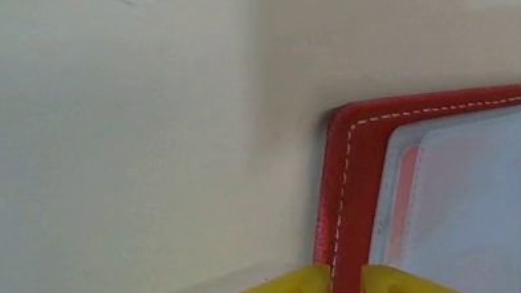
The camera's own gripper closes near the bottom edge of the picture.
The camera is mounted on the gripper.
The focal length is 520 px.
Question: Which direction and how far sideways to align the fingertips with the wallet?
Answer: right by 1.7 inches

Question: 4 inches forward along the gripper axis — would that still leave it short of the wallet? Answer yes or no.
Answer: no

